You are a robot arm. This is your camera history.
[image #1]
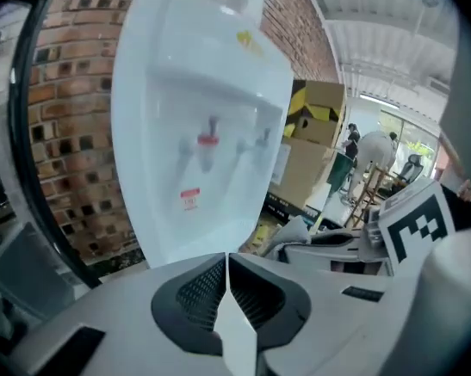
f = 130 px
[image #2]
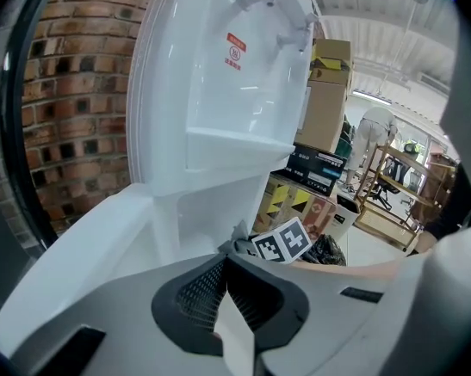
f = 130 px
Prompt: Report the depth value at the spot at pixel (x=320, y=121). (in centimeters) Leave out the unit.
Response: 35.2

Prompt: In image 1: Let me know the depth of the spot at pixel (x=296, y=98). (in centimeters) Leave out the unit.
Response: 37.5

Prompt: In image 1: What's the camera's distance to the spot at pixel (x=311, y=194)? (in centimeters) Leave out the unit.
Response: 41.4

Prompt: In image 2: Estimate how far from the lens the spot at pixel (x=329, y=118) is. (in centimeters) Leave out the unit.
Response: 33.1

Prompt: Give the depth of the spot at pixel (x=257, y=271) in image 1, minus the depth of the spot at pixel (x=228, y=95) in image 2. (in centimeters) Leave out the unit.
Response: -7.5

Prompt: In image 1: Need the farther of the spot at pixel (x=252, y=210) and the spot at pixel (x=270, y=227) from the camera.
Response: spot at pixel (x=270, y=227)

